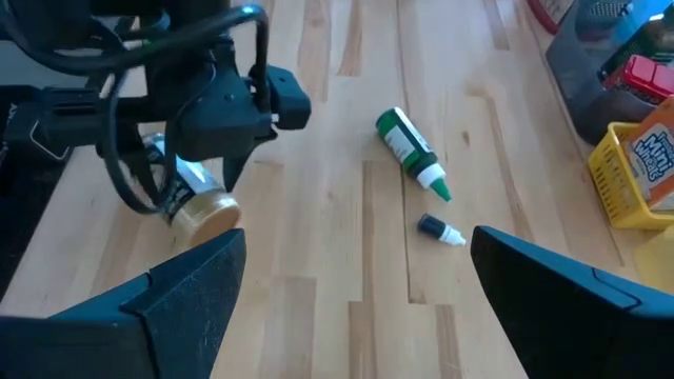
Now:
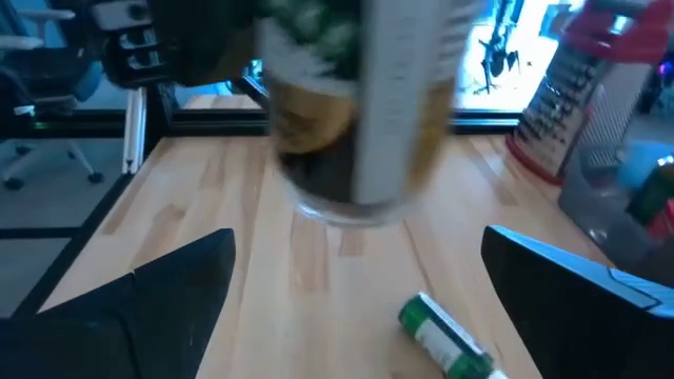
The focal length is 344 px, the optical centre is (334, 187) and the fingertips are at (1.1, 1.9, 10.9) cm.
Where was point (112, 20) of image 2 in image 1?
out of view
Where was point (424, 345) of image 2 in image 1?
[390, 145]
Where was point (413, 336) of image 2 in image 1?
[383, 138]
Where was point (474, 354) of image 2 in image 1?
[423, 152]
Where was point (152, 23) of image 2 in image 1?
out of view
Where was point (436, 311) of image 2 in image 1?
[404, 121]
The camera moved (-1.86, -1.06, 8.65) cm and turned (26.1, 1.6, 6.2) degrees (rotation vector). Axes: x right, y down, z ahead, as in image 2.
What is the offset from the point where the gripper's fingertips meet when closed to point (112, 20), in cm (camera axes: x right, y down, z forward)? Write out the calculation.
In image 1: out of view, so can't triangulate
Depth by eye ~ 13.6 cm
Right of the camera ~ -8.9 cm
Down from the camera ~ -6.7 cm
From the fingertips = (right, down, depth) - fingertips = (-8.9, -6.7, 13.6) - (1.1, 1.9, 10.9) = (-10.0, -8.6, 2.7) cm
Between the fingers? no
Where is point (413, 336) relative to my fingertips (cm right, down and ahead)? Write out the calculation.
In image 1: (383, 138)
Lens distortion: small
Without the rotation = (383, 138) rotated by (-26.1, -1.6, -6.2) degrees = (378, 293)
Disparity in y = 293 - 336 = -43 px
Pixels from centre = 293 - 187 = 106 px
Depth = (focal length * move down - pixels from centre * move ahead) / disparity = (344 * (-1.06) - 106 * 8.65) / (-43) = (-364.64 - 916.9) / (-43) = -1281.54 / (-43) = 29.8 cm
Right of the camera = (x - centre x) * depth / focal length = (413 - 334) * 29.8 / 344 = 6.8 cm
Down from the camera = (y - centre y) * depth / focal length = (336 - 187) * 29.8 / 344 = 12.9 cm
From the fingertips = (right, down, depth) - fingertips = (6.8, 12.9, 29.8) - (1.1, 1.9, 10.9) = (5.7, 11.0, 18.9) cm
Between the fingers? no
